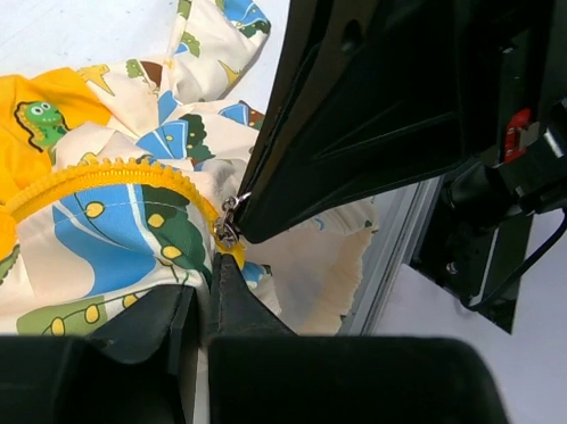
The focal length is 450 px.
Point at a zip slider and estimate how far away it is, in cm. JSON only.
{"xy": [224, 229], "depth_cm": 15.9}
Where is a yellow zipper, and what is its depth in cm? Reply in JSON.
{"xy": [92, 174], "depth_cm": 12.5}
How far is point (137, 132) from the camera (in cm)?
40.2
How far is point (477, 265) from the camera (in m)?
0.45
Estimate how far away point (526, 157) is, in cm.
35.3
